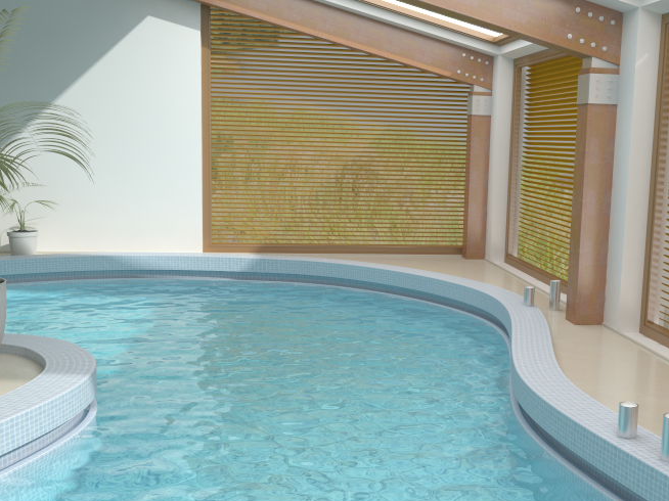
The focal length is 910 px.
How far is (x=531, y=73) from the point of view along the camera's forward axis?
13365 millimetres

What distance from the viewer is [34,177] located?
44.5 ft

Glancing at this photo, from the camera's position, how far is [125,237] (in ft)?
45.2

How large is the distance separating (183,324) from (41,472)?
4429 millimetres

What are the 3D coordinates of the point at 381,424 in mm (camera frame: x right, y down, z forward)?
(339, 1271, 6557)

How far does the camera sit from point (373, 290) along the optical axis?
40.5 feet

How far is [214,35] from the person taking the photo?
1397 centimetres

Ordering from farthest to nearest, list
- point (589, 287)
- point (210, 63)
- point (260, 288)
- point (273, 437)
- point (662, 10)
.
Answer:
point (210, 63)
point (260, 288)
point (589, 287)
point (662, 10)
point (273, 437)

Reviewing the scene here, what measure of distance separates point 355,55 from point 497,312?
5832 millimetres

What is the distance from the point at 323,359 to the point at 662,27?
440 centimetres

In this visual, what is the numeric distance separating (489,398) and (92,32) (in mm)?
8830

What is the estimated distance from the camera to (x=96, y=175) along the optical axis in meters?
13.6

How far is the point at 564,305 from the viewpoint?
1007cm

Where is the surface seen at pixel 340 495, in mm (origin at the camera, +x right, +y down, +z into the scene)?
(32, 1426, 5243)

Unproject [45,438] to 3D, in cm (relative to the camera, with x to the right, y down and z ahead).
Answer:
(-190, 124, 612)

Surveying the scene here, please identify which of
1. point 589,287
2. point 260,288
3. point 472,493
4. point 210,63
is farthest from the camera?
point 210,63

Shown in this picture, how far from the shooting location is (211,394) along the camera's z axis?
7322mm

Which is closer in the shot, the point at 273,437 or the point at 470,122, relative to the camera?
the point at 273,437

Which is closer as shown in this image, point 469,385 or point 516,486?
point 516,486

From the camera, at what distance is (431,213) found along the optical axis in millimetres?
20227

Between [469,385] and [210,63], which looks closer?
[469,385]

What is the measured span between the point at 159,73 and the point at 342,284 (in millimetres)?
4109

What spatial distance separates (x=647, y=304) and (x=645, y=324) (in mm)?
199
